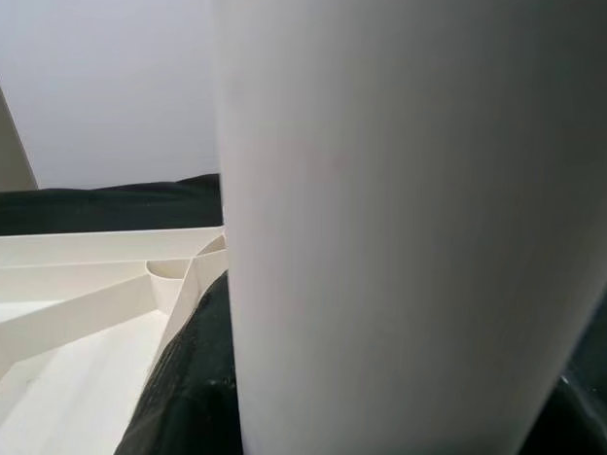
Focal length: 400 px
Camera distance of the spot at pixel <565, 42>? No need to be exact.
4 cm
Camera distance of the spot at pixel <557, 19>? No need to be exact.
4 cm
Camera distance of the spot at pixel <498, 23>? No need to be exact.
4 cm
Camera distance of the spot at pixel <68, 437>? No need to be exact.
22 cm
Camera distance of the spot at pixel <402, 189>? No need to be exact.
4 cm
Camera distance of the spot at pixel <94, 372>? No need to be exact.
27 cm
